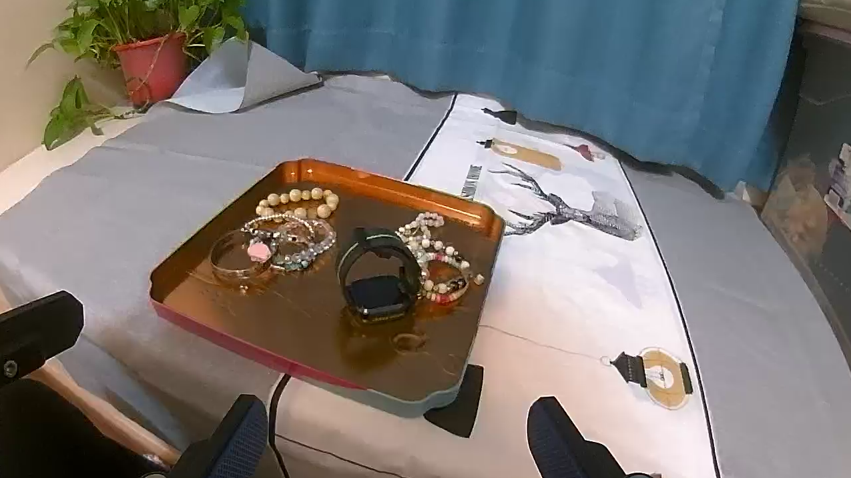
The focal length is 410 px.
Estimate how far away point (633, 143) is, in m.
0.584
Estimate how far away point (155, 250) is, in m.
0.337
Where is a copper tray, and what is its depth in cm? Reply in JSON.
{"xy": [292, 321], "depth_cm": 29.2}
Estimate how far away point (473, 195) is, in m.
0.455
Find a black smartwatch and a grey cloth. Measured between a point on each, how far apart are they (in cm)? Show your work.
Black smartwatch: at (380, 297), depth ≈ 29.7 cm
Grey cloth: at (91, 235), depth ≈ 34.6 cm
Offset in the image plane ≈ 31.7 cm
Depth offset = 34.6 − 29.7 = 4.9 cm
Distance = √(offset in the image plane² + depth offset²) = √(31.7² + 4.9²) = 32.1 cm
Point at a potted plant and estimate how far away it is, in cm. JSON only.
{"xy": [151, 21], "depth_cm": 52.1}
